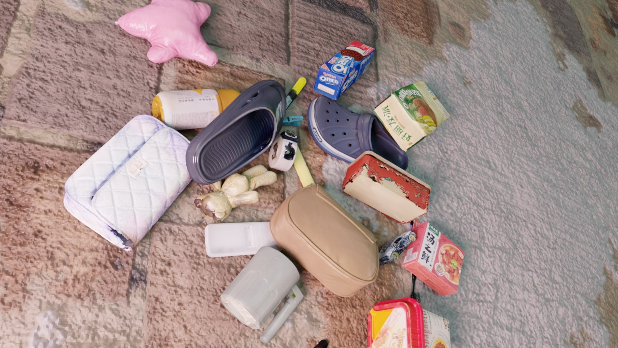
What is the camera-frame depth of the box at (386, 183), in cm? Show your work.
Edge pixels: (348, 166), (427, 210)
Real span parallel to the image plane ≈ 18.2 cm
Span in pixels = √((427 − 348)² + (210 − 166)²) = 90 px
Focal length ≈ 440 px
Depth = focal length × real span / span in pixels = 440 × 18.2 / 90 = 89.0 cm
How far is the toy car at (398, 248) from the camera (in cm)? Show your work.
Edge pixels: (379, 263), (415, 233)
Real span parallel to the image plane ≈ 9.3 cm
Span in pixels = √((415 − 379)² + (263 − 233)²) = 47 px
Depth = focal length × real span / span in pixels = 440 × 9.3 / 47 = 87.1 cm
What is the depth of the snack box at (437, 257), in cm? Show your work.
Edge pixels: (414, 221), (454, 293)
Real span parallel to the image plane ≈ 16.9 cm
Span in pixels = √((454 − 414)² + (293 − 221)²) = 82 px
Depth = focal length × real span / span in pixels = 440 × 16.9 / 82 = 90.7 cm
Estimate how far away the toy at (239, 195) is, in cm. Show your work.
Edge pixels: (202, 211), (274, 172)
Real span parallel to the image plane ≈ 14.3 cm
Span in pixels = √((274 − 202)² + (211 − 172)²) = 82 px
Depth = focal length × real span / span in pixels = 440 × 14.3 / 82 = 76.7 cm
